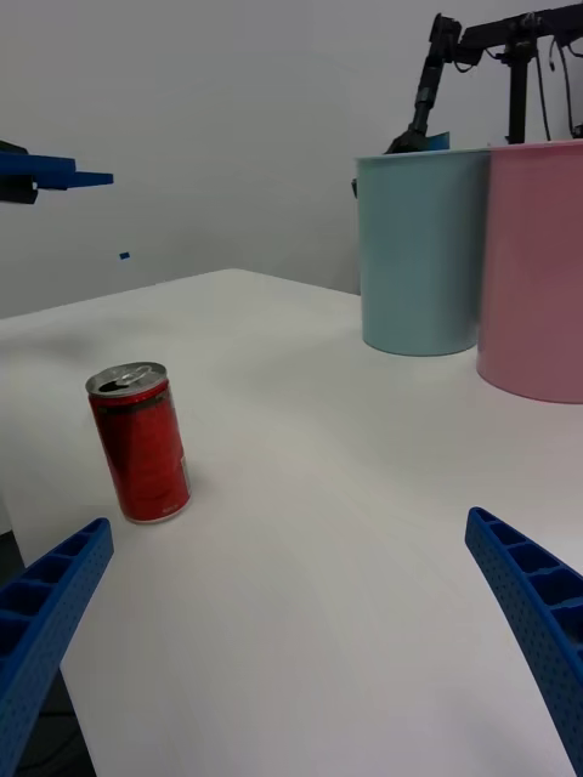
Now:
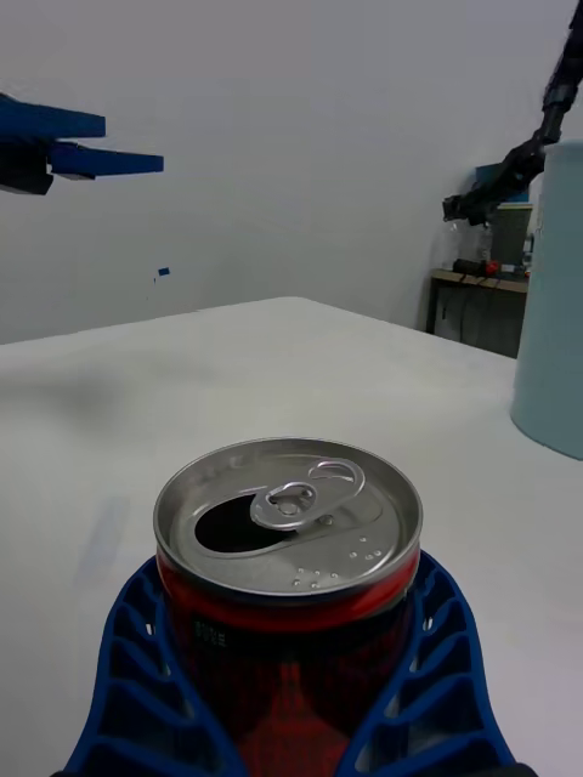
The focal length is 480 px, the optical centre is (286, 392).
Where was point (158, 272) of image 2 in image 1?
[119, 256]
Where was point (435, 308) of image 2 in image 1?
hidden
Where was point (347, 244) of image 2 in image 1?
[289, 220]
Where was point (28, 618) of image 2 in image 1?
[59, 443]
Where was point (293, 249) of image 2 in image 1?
[239, 227]
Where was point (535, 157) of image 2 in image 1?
[408, 145]
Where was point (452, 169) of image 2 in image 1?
[381, 146]
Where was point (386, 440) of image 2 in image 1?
[277, 353]
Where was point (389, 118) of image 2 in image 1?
[318, 103]
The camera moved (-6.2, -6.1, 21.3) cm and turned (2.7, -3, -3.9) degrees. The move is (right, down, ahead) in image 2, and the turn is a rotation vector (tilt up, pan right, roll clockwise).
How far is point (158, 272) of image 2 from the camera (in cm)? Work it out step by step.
Match in image 1: (119, 256)
Lens distortion: small
Without the rotation = (119, 256) rotated by (-2.7, 3, 3.9) degrees = (157, 272)
Disparity in x = 157 - 158 = -1 px, too small to triangulate
Estimated depth ≈ 130.6 cm
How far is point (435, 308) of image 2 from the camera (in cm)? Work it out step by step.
Match in image 1: hidden, so can't triangulate
Estimated depth ≈ 194.6 cm
